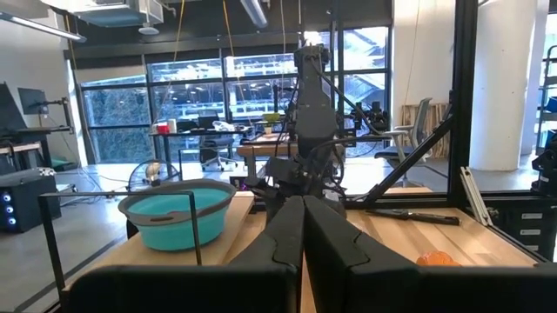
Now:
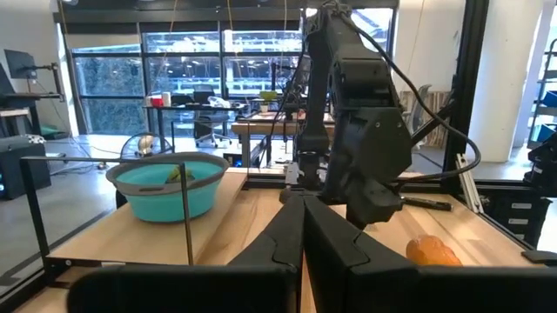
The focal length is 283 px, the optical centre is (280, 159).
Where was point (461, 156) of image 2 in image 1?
[465, 168]
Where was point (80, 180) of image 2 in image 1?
[90, 210]
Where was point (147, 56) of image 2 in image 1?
[152, 85]
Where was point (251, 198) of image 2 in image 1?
[258, 221]
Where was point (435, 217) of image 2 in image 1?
[444, 232]
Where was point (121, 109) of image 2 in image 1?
[128, 137]
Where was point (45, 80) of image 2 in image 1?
[56, 114]
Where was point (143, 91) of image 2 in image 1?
[149, 119]
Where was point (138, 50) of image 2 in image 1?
[144, 80]
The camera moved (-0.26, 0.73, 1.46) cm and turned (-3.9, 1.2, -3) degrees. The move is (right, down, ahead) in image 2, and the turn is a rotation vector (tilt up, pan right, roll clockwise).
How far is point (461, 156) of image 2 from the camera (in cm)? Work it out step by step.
In image 1: (465, 168)
Lens distortion: small
With the camera's turn undone = (465, 168) rotated by (3.9, -1.2, 3) degrees = (456, 158)
Parallax in x = 456 - 461 = -5 px, too small to triangulate
Depth: about 68.9 cm
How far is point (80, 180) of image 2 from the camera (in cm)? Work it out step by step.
In image 1: (90, 210)
Lens distortion: small
With the camera's turn undone = (90, 210) rotated by (3.9, -1.2, 3) degrees = (81, 181)
Parallax in x = 81 - 80 = 1 px, too small to triangulate
Depth: about 339.0 cm
